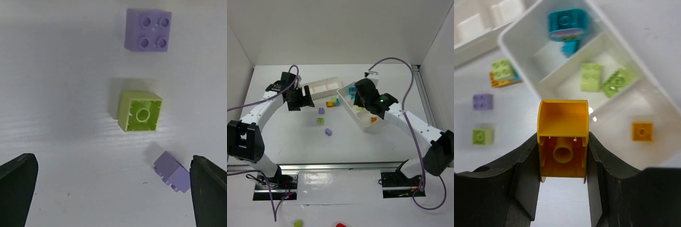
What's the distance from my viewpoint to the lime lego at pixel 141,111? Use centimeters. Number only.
26.1
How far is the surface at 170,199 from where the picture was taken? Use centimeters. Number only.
34.3
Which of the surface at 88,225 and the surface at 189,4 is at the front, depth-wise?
surface at 189,4
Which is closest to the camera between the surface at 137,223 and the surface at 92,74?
surface at 92,74
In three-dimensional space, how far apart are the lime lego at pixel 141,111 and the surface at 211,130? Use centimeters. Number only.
10.5
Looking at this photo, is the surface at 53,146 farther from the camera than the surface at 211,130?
No.
